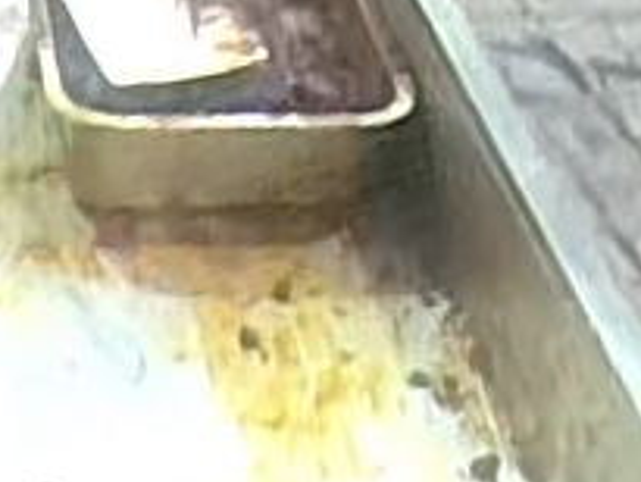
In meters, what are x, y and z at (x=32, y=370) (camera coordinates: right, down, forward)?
(-0.204, 0.092, 1.287)

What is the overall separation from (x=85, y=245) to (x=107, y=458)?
229 millimetres

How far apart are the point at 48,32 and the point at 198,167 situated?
17.3 centimetres

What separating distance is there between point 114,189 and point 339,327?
0.217m

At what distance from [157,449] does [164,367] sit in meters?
0.080

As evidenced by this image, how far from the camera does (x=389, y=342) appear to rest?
1.399 metres

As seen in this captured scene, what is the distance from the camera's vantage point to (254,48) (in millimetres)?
1495

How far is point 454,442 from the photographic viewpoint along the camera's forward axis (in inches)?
51.84

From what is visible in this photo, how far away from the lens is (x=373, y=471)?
50.07 inches

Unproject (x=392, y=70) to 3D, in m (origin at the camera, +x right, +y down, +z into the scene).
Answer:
(0.059, -0.142, 1.535)

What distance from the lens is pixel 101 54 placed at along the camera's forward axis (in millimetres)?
1483

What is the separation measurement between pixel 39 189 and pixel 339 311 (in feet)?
0.888

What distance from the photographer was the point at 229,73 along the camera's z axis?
1494mm

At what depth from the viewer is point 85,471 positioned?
1.226m

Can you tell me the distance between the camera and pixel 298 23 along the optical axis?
5.332 feet

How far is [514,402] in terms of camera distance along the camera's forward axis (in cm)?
132.6

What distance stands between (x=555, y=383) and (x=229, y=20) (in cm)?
43.6

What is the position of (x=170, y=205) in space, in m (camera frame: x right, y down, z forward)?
(-0.120, -0.029, 1.468)
